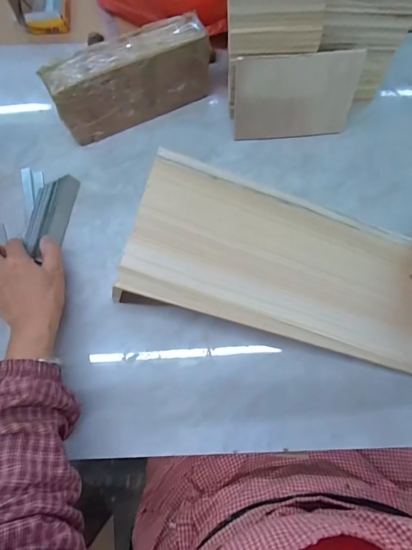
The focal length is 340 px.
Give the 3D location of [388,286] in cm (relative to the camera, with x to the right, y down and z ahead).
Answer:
(20.7, 1.3, 38.5)

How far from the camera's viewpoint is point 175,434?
38.1 centimetres

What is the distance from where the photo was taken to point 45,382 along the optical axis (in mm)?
310

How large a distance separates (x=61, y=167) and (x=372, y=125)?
44.4cm

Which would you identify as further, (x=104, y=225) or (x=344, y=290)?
(x=104, y=225)

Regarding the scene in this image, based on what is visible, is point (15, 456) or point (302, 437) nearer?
point (15, 456)

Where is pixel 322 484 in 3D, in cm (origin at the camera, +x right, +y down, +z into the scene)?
(13.1, 23.7, 38.5)

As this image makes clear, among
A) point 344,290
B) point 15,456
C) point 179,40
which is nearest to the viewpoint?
point 15,456

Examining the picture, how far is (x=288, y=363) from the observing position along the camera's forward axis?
39.9cm

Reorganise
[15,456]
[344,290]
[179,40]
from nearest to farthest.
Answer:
[15,456] → [344,290] → [179,40]

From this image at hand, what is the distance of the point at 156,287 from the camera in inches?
13.09

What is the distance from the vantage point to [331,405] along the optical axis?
38.3cm

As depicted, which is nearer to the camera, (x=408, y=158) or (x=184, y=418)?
(x=184, y=418)

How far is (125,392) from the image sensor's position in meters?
0.390

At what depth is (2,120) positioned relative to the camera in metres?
0.495

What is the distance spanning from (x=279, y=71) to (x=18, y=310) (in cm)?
41.7

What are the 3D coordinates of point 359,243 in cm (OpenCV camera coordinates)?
(17.4, -3.6, 38.6)

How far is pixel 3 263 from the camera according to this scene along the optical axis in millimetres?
371

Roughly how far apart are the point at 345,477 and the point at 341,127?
1.476 ft

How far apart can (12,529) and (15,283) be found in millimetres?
225

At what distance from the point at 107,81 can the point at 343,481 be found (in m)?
0.545

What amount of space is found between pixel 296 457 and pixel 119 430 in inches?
9.16

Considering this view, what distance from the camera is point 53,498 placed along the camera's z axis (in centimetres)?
26.8
